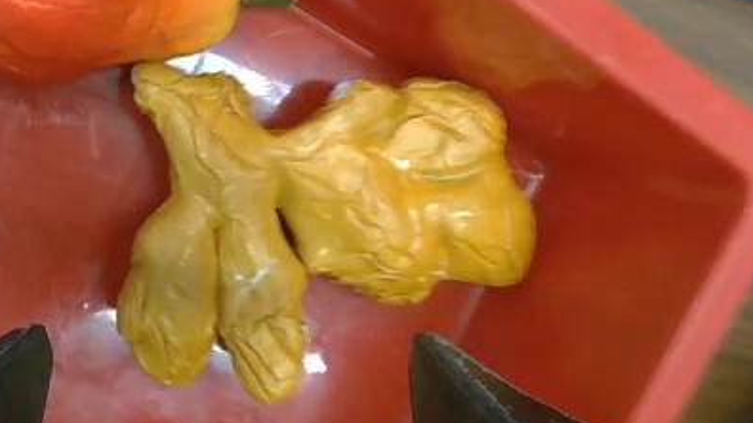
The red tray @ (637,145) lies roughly 13 cm from the fingertips.
